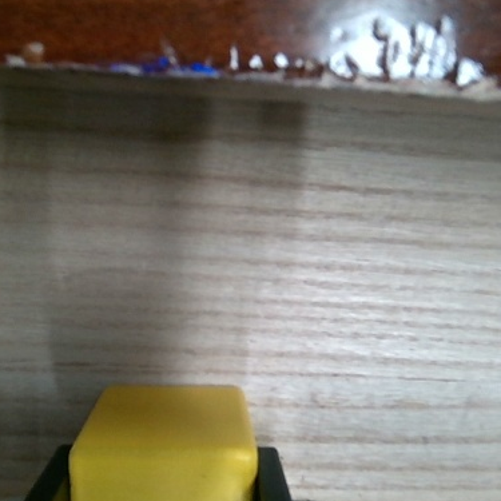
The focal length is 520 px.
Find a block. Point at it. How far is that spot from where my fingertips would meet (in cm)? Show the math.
Where the fingertips would meet: at (171, 476), depth ≈ 16.4 cm
Block: at (164, 456), depth ≈ 13.4 cm
Ahead = object depth - fingertip depth = 13.4 - 16.4 = -3.0 cm
Right of the fingertips ≈ 0.0 cm
Down from the fingertips ≈ -1.6 cm
Total distance = √(ahead² + right² + down²) = √((-3.0)² + 0.0² + (-1.6)²) = 3.4 cm
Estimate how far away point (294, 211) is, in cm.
17.0
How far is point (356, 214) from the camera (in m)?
0.170
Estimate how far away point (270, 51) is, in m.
0.081
